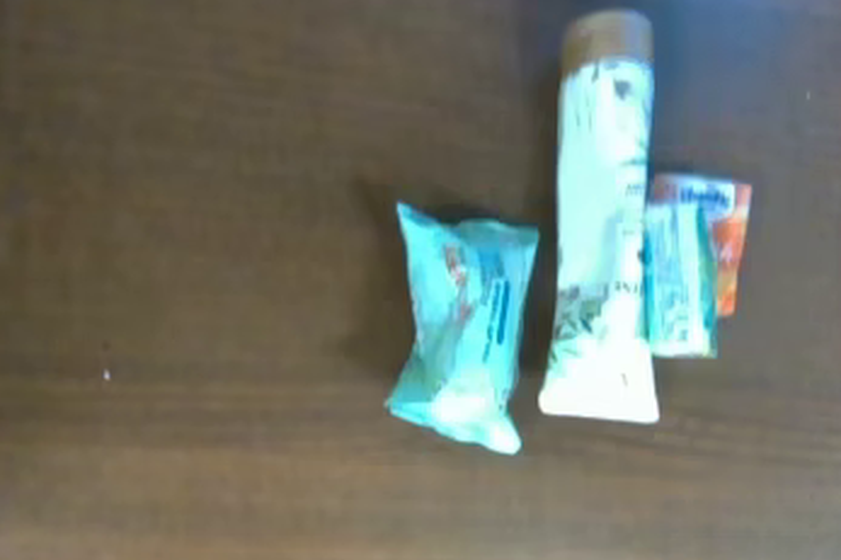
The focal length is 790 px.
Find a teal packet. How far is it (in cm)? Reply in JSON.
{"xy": [471, 258], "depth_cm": 39.0}
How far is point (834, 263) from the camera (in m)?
0.47
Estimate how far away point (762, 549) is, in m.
0.46
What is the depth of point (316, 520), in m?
0.42
